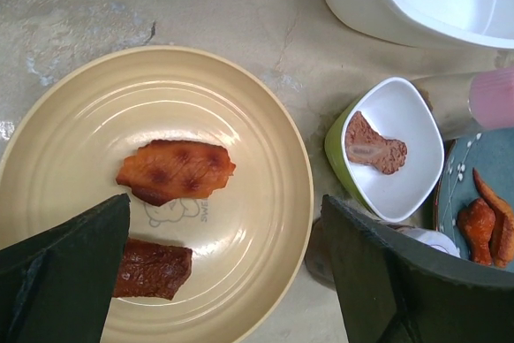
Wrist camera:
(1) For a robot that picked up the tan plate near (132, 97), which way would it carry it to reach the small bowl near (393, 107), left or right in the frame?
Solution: Right
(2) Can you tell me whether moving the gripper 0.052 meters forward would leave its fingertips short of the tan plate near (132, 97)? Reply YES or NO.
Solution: YES
